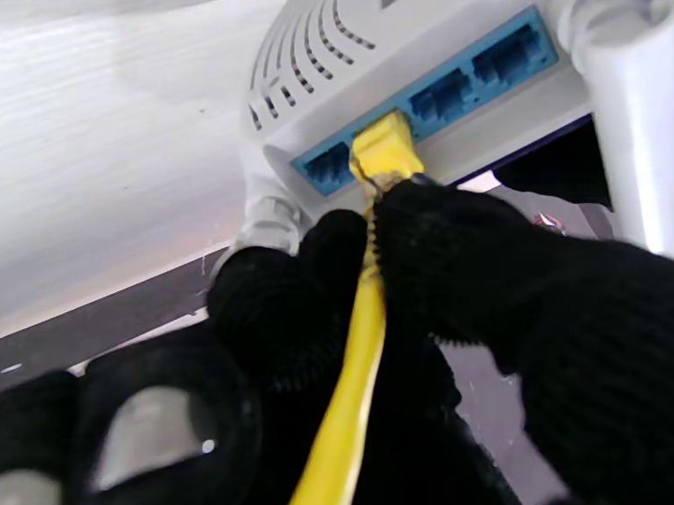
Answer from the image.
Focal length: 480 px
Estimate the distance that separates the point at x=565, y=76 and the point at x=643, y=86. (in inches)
The distance is about 0.8 inches.
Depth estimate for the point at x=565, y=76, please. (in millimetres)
About 78 millimetres.
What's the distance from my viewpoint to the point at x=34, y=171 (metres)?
About 0.227 metres.
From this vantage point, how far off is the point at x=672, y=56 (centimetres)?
It's roughly 5.8 centimetres from the lens.
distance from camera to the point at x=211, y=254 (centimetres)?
Roughly 52.1 centimetres from the viewpoint.
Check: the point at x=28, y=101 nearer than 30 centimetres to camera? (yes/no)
yes
